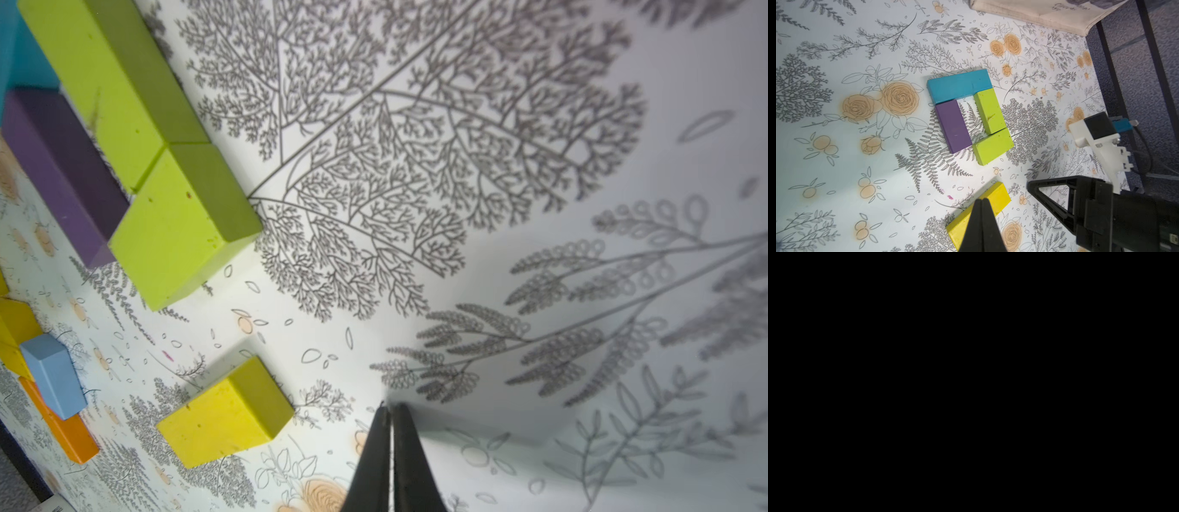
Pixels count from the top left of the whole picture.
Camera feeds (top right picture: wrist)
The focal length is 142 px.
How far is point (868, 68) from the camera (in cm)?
15.9
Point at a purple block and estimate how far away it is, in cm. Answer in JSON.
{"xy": [953, 125], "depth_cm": 17.9}
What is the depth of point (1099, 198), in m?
0.148
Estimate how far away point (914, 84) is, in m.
0.178
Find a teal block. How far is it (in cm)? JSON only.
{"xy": [958, 87], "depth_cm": 18.9}
